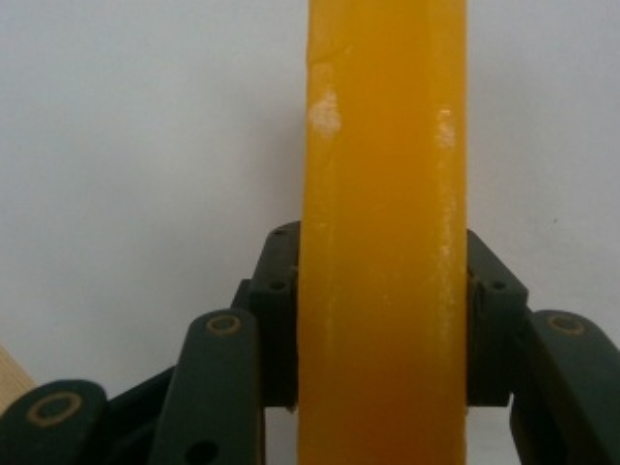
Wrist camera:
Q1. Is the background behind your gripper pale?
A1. Yes, it's pale.

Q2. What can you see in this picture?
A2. A long, smooth orange-yellow block with a few whitish scuffs sits between dark gripper fingers against a pale, plain background, with a bit of something tan at the lower left.

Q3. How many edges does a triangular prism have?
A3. A triangular prism has nine edges.

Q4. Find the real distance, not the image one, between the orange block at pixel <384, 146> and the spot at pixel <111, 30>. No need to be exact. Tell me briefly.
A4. Straight line: 12 centimeters.

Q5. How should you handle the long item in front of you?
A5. Keep a firm, even grip on both of its sides so it doesn't slip or twist.

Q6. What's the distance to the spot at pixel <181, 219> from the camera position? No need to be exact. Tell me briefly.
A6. Approximately 14 centimeters.

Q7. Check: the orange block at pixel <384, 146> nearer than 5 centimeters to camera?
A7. No.

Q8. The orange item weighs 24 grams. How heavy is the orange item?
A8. It weighs 24 grams.

